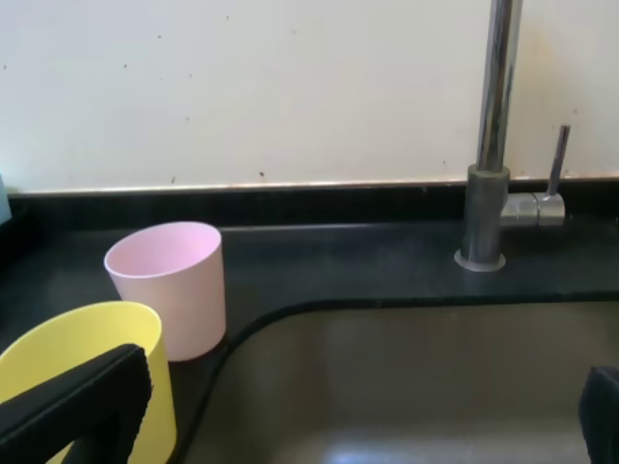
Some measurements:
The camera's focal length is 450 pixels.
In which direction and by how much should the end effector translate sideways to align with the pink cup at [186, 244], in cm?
left: 14.7 cm
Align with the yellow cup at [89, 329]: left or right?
left
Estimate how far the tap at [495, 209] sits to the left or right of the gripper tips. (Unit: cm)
right: 8.7 cm
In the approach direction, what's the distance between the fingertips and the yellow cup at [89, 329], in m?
0.096 m
